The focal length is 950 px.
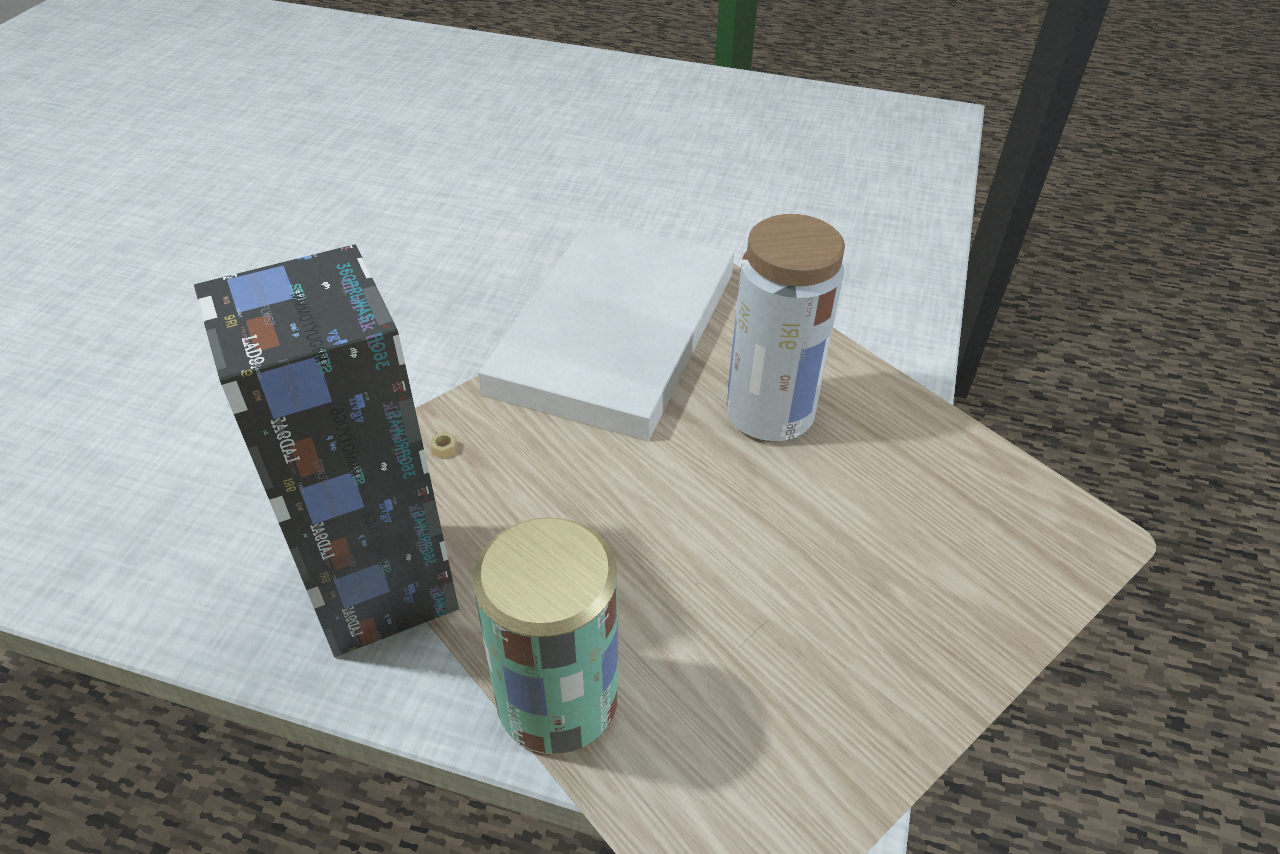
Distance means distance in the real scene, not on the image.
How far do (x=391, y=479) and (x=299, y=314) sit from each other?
9.4 cm

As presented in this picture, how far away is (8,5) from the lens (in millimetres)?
2610

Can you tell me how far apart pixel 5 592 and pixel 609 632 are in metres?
0.383

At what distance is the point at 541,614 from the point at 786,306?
0.253m

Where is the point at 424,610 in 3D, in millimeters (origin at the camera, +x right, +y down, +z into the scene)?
(-124, 105, 545)

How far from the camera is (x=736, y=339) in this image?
0.617 meters

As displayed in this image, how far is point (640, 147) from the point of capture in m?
0.937

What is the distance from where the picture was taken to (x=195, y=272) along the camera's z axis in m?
0.786

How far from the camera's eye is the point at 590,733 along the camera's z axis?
0.491 m

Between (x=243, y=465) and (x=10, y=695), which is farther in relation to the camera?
(x=10, y=695)

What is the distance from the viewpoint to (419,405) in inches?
26.76

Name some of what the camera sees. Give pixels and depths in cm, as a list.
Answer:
- nut [441, 441]: 65.0 cm

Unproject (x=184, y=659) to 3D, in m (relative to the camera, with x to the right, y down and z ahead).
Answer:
(-0.257, 0.131, 0.535)

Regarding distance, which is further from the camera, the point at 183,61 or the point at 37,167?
the point at 183,61

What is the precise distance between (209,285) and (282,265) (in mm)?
32

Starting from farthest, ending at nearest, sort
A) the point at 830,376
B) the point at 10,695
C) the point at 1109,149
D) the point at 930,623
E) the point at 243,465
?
the point at 1109,149 → the point at 10,695 → the point at 830,376 → the point at 243,465 → the point at 930,623

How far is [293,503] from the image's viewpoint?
0.445 metres

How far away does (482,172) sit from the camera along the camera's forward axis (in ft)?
2.955
